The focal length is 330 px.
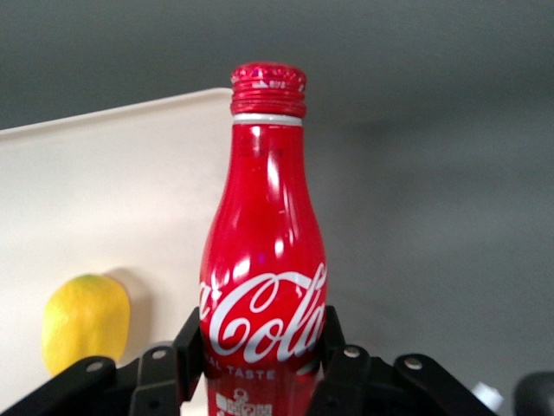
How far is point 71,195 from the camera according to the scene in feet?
0.84

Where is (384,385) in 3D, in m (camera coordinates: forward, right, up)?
(0.097, 0.030, -0.052)

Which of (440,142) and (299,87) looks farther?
(440,142)

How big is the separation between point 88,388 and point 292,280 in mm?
65

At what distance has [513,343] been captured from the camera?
10.00 inches

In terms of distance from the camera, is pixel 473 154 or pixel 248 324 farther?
pixel 473 154

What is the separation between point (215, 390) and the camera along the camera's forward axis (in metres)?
0.12

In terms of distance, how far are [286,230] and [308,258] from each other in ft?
0.04

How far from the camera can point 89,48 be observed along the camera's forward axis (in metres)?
0.24

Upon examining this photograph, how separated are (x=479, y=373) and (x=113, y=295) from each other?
0.931ft

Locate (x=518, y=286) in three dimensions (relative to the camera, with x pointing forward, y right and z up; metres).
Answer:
(0.252, 0.181, -0.059)

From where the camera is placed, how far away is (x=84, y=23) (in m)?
0.24

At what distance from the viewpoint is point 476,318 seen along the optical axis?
255 millimetres

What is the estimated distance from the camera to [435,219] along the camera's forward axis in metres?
0.25

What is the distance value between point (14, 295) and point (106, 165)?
0.13m

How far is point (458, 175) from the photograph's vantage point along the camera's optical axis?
9.73 inches

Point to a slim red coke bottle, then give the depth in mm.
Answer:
(264, 286), 106 mm

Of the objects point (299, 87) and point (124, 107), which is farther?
point (124, 107)
